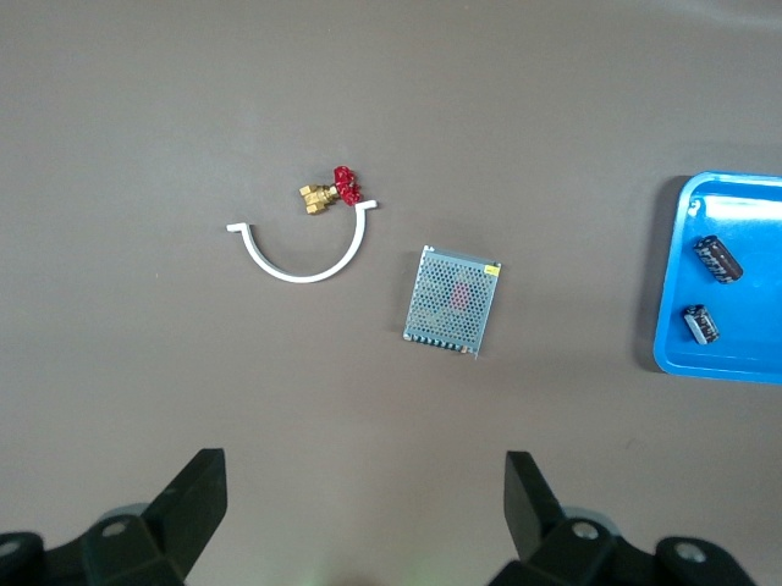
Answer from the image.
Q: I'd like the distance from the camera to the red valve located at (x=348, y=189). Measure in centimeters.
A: approx. 58.9 centimeters
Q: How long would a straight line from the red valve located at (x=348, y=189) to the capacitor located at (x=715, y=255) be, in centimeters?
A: approx. 47.2 centimeters
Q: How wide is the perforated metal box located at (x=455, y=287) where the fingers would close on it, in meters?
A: approx. 0.099 meters
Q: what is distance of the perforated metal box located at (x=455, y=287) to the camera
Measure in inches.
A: approx. 24.0 inches
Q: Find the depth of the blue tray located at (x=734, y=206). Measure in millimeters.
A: approx. 615 millimeters
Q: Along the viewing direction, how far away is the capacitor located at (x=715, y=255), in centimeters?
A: approx. 59.7 centimeters
